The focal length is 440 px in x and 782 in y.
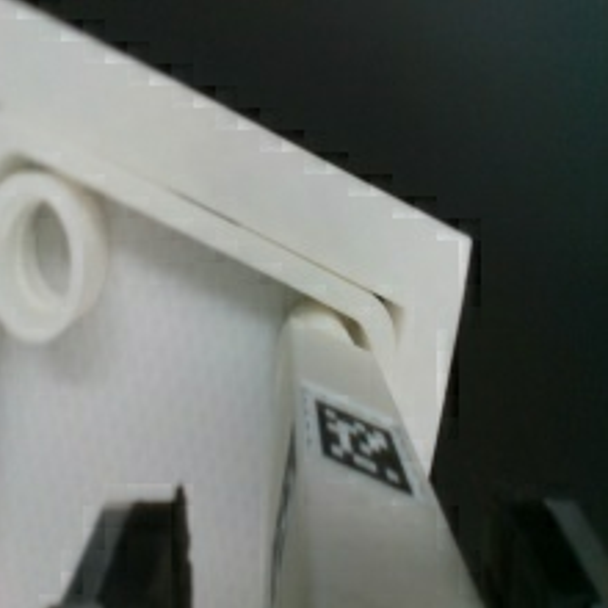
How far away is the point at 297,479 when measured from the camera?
8.9cm

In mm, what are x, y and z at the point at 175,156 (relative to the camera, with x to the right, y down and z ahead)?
(-44, -29, 151)

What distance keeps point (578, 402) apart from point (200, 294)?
173mm

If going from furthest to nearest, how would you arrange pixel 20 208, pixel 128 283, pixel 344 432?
pixel 128 283 > pixel 20 208 > pixel 344 432

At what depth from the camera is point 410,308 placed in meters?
0.16

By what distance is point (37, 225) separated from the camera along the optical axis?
17.1 cm

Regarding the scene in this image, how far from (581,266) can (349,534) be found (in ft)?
0.56

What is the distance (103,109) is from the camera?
147mm

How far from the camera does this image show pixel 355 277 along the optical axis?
159 millimetres

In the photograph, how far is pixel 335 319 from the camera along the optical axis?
0.17 metres

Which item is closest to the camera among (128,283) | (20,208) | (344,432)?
(344,432)

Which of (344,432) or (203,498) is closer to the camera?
(344,432)

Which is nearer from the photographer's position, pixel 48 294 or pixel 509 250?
pixel 48 294

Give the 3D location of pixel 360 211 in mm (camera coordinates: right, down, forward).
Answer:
(21, -19, 157)

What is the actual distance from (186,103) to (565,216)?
0.531 ft

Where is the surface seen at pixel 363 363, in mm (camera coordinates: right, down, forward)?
(20, 11, 146)

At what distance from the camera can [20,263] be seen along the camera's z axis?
161 millimetres

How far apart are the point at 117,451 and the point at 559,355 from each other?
195 mm

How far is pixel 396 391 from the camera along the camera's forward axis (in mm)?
165

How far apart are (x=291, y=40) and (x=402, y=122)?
5.0cm

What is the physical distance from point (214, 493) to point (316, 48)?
0.11 metres

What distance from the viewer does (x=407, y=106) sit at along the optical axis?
18.2 centimetres
